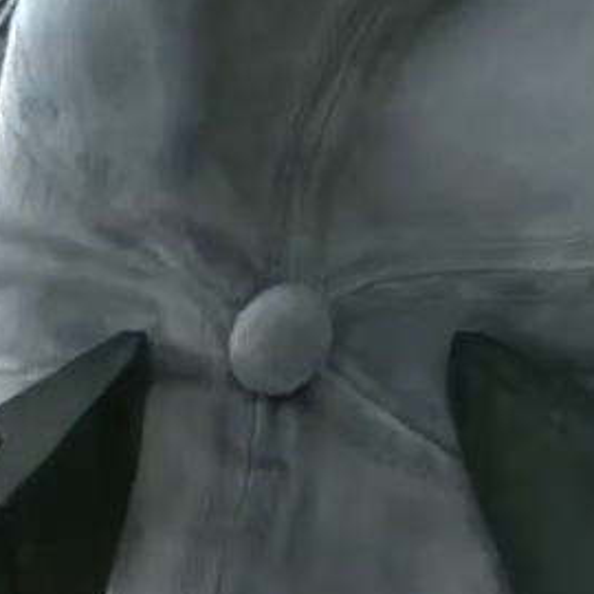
The top button located at (280,335) has a depth from the camera of 4 inches.
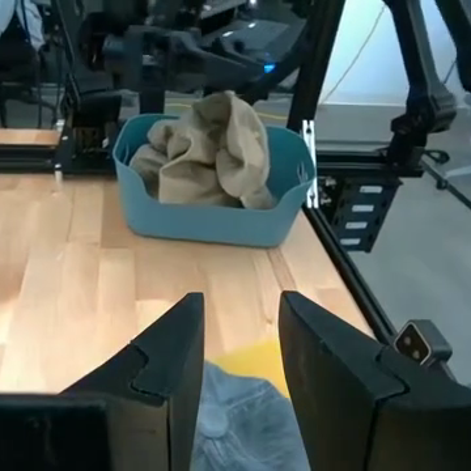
The grey hat located at (230,418) has a depth from the camera of 8 inches.
